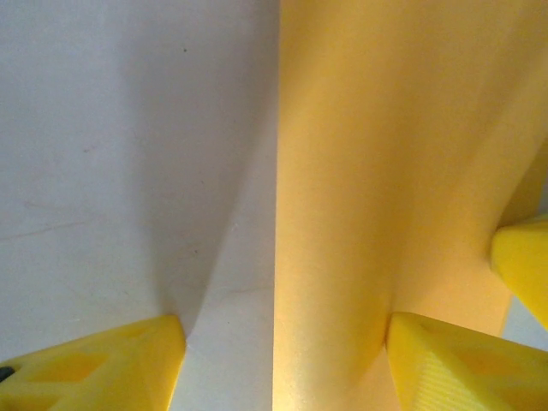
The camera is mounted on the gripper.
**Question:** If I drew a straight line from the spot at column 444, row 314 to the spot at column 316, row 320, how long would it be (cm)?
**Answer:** It comes to 4.6 cm.

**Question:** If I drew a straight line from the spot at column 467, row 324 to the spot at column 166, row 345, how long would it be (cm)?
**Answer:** It comes to 10.0 cm.

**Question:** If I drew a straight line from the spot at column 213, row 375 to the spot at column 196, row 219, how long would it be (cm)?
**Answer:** It comes to 5.1 cm.

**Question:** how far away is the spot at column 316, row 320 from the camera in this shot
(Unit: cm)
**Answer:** The camera is 10.1 cm from the spot at column 316, row 320.

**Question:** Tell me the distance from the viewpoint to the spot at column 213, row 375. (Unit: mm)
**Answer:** That's 101 mm.

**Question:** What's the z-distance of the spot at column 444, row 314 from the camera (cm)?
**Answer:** Close to 11.2 cm.

